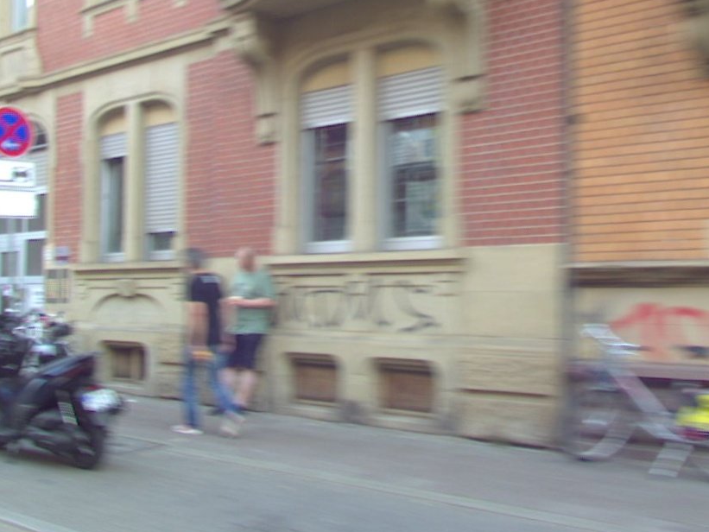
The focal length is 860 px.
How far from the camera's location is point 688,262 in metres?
6.64

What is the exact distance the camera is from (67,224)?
12.5m

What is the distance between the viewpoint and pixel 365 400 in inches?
339

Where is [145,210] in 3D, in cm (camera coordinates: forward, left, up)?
(1156, 281, 73)

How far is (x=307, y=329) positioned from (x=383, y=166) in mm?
1870

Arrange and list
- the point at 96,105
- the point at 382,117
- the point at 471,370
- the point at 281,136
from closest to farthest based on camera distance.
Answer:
the point at 471,370 < the point at 382,117 < the point at 281,136 < the point at 96,105

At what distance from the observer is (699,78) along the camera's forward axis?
6.75 m

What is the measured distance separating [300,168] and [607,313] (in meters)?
3.89

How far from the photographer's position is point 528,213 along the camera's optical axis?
300 inches

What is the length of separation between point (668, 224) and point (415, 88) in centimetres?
297

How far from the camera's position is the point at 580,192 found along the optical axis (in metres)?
7.32

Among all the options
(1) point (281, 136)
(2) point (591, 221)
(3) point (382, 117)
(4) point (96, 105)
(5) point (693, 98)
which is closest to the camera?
(5) point (693, 98)

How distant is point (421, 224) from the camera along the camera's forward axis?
902cm

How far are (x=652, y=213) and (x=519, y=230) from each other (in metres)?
1.18

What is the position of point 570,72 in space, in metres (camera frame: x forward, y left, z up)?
(7.47, -1.87, 1.62)

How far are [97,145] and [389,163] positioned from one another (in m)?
5.28

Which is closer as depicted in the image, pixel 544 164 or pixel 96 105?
pixel 544 164

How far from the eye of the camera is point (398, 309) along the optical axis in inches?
333

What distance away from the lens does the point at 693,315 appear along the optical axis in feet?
22.1

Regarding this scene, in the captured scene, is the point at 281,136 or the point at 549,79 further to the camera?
the point at 281,136

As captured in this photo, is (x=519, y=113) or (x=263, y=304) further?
(x=263, y=304)

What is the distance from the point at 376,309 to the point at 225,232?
7.83ft

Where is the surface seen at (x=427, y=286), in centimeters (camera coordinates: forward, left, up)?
(822, -69, -19)
